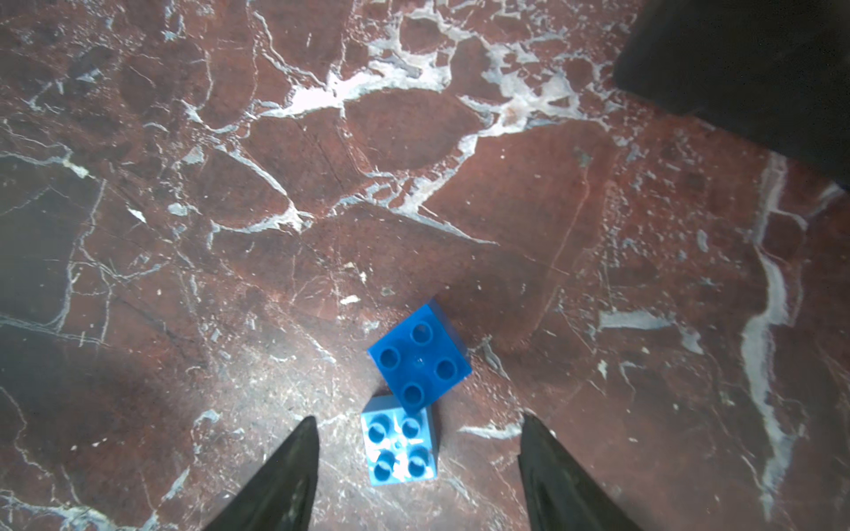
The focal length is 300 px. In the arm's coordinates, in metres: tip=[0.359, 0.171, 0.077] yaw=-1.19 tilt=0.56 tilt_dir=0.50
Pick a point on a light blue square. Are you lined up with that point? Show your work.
Light blue square: at (398, 444)
Going straight down, the gripper lands at: (425, 399)
Error right in the picture ~ -0.014 m
Error up in the picture ~ -0.026 m
Picture right, in the arm's axes = (cos(yaw), sin(yaw)) = (cos(-1.19), sin(-1.19)) = (0.372, -0.928)
Picture up, in the arm's axes = (-sin(yaw), cos(yaw)) = (0.928, 0.372)
Move = error right * picture right + error up * picture up = -0.014 * (0.372, -0.928) + (-0.026) * (0.928, 0.372) = (-0.029, 0.003) m
Goal = tip + move = (0.359, 0.171) + (-0.029, 0.003) = (0.330, 0.174) m
Distance to move = sqrt((-0.029)**2 + 0.003**2) = 0.029 m
Lined up (within 0.02 m)? 0.029 >= 0.02, so no
